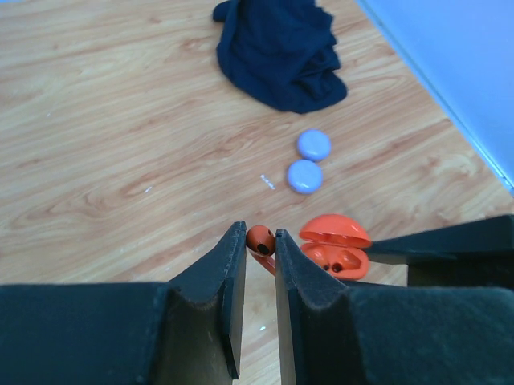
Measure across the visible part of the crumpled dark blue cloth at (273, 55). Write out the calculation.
Real size ≈ 18.2 cm
Edge pixels: (217, 61), (334, 49)
Apparent size = sqrt((334 - 217)^2 + (61 - 49)^2) = 118 px
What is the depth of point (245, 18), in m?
0.437
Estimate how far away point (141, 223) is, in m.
0.376
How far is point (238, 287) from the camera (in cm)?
9.5
